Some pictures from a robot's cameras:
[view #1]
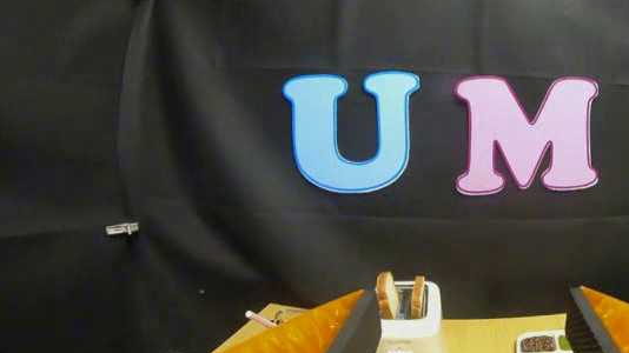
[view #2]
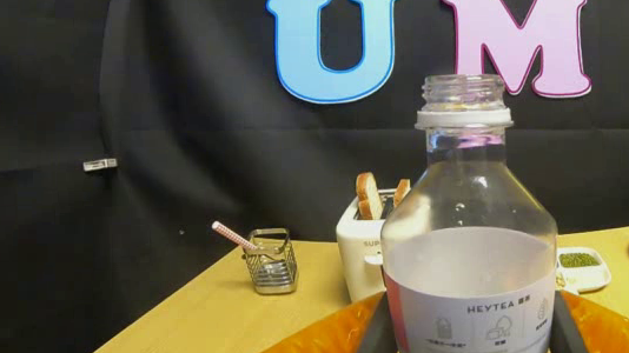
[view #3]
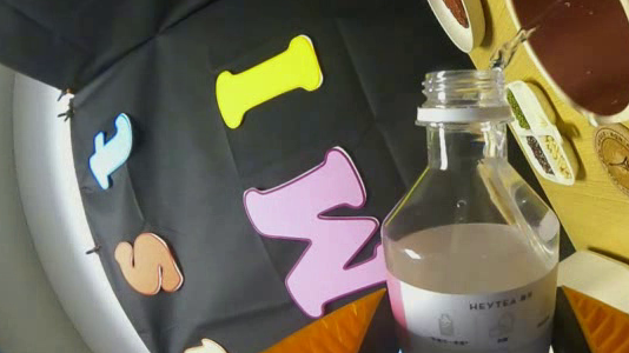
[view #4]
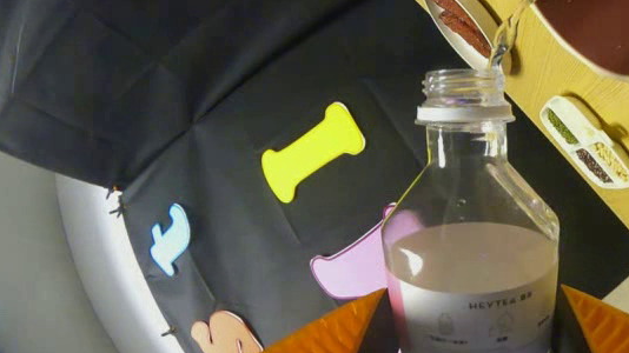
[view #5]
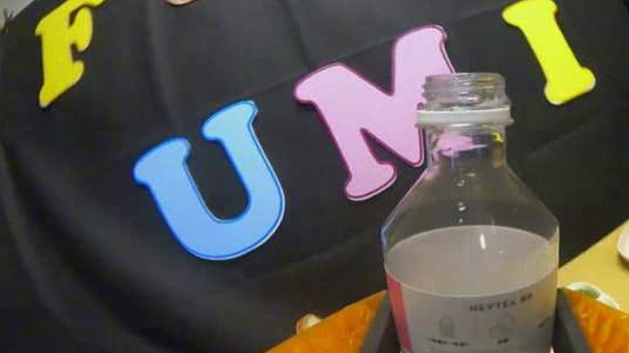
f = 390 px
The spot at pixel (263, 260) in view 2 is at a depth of 636 mm.
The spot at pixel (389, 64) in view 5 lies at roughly 748 mm from the camera.
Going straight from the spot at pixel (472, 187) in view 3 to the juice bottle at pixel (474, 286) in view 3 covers 34 mm.
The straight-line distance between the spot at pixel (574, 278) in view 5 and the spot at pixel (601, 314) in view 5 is 551 mm.
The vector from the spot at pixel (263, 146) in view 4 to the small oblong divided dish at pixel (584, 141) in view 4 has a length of 818 mm.
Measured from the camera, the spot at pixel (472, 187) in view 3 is 107 mm away.
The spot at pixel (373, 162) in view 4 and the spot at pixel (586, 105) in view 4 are 532 mm apart.
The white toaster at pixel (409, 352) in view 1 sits 514 mm from the camera.
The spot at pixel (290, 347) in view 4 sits 114 mm from the camera.
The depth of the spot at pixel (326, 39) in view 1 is 850 mm.
